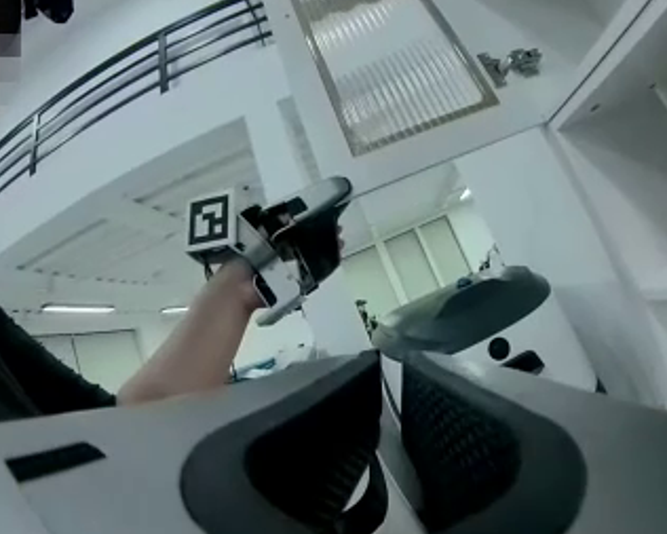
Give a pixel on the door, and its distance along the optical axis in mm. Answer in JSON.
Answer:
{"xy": [380, 43], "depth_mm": 390}

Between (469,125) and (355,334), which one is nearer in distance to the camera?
(469,125)

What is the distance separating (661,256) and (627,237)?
58 millimetres

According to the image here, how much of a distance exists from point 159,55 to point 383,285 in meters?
4.089

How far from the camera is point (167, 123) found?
1.909 m

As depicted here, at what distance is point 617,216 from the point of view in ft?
1.012

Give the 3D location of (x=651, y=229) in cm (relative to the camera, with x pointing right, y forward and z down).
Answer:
(41.0, 29.3, -2.7)

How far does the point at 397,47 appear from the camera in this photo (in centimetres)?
38.4

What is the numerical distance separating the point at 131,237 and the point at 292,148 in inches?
103.16

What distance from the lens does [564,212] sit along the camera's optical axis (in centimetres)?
77.1

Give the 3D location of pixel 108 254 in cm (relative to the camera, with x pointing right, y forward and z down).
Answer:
(-271.1, 358.1, -4.7)

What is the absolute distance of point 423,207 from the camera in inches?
185.49

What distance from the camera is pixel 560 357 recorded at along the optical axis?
70.1 cm

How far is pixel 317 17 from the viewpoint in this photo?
416mm

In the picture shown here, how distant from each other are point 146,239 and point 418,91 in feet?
12.883

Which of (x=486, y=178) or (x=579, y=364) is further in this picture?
(x=486, y=178)

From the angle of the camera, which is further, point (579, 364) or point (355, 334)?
point (355, 334)

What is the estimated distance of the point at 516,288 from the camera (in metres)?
0.760
